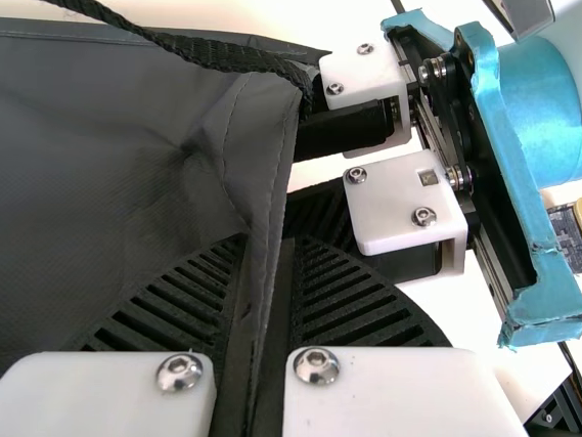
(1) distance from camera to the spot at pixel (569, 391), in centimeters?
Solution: It's 47.5 centimeters away.
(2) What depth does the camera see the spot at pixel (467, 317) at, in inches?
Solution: Somewhere near 17.2 inches.
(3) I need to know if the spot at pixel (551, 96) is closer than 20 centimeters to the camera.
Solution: Yep
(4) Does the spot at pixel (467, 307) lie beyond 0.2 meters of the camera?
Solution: Yep
